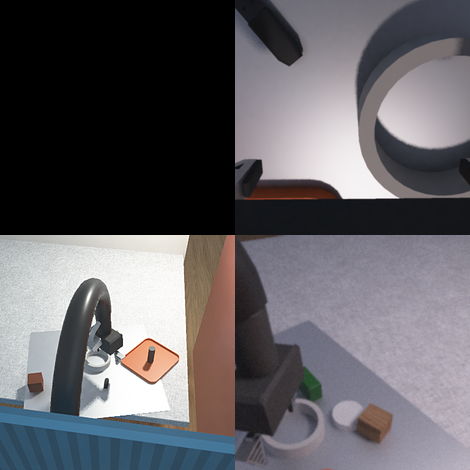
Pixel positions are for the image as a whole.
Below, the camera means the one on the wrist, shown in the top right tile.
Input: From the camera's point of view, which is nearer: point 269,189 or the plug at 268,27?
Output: The plug at 268,27
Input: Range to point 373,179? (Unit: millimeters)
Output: 183mm
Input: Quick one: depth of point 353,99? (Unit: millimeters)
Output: 164mm
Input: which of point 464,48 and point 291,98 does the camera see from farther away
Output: Point 291,98
